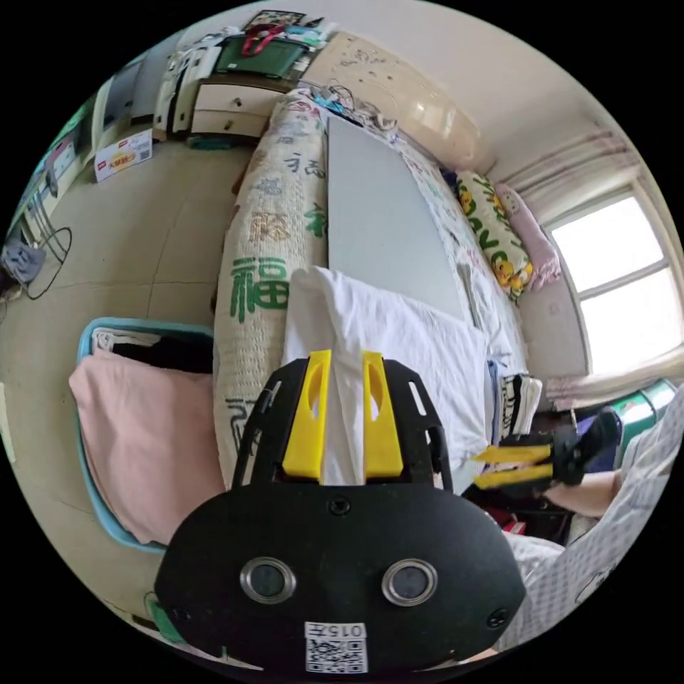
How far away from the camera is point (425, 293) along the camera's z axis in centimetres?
51.0

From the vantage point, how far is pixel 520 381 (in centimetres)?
57.5

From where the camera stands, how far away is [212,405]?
1.004ft

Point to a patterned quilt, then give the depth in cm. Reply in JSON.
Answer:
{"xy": [263, 235], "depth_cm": 33.0}

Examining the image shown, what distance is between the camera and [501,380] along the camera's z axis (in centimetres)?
60.3

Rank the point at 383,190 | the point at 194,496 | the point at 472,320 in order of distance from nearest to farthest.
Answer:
the point at 194,496
the point at 383,190
the point at 472,320

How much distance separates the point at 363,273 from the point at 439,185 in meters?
1.47

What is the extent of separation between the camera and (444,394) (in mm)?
445

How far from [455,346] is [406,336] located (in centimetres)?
21.2

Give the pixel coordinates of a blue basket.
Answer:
[89,342]

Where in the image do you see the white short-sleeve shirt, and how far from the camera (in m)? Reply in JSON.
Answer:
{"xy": [427, 349], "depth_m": 0.449}

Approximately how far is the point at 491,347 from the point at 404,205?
654mm

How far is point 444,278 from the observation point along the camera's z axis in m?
0.61

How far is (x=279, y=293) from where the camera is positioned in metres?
0.31

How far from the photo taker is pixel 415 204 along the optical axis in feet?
2.21

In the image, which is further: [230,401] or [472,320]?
[472,320]

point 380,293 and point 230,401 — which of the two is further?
point 380,293

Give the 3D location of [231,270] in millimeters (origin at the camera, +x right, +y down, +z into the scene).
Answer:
(-196, -137, 301)

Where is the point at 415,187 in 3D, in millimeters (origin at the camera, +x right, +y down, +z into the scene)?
(365, -818, 775)

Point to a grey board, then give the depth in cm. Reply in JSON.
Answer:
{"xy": [377, 214], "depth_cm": 49.8}

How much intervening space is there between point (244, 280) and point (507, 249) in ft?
5.58
